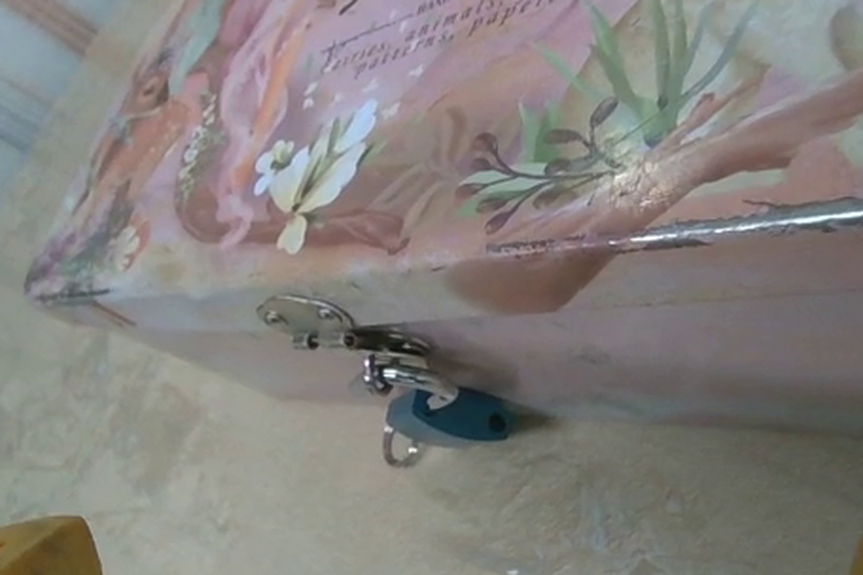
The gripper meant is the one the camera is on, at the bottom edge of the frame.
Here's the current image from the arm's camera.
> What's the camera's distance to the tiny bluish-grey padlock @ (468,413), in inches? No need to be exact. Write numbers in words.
seven inches
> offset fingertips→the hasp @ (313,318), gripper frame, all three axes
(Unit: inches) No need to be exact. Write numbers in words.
one inch to the left, then zero inches up, then two inches forward
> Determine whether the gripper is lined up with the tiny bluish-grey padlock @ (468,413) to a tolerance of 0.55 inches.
no
